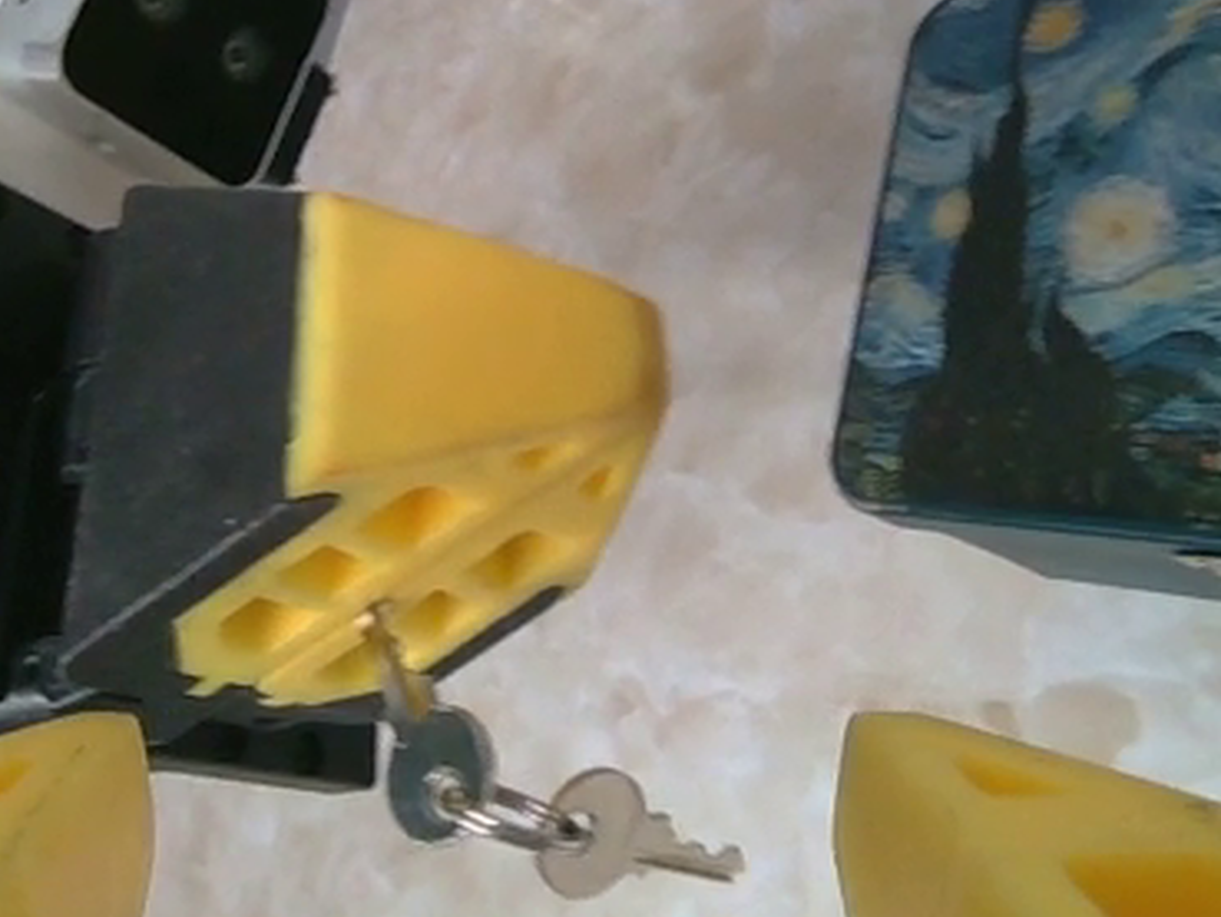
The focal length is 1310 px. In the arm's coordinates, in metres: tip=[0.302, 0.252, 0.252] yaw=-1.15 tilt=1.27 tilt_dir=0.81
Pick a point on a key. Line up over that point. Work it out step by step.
Key: pixel (623, 835)
Going straight down, the gripper lands: right of the image
Offset right in the image ≈ -0.030 m
Offset up in the image ≈ 0.008 m
Image right, in the arm's axes = (cos(yaw), sin(yaw)) = (cos(-1.15), sin(-1.15)) = (0.408, -0.913)
Image up, in the arm's axes = (-sin(yaw), cos(yaw)) = (0.913, 0.408)
Move = offset right × image right + offset up × image up = -0.030 × (0.408, -0.913) + 0.008 × (0.913, 0.408) = (-0.005, 0.031) m
Target = tip + move = (0.302, 0.252) + (-0.005, 0.031) = (0.297, 0.283) m
Length of the move = √((-0.005)² + 0.031²) = 0.031 m
Lined up before moving (within 0.02 m)? 0.031 ≥ 0.02, so no
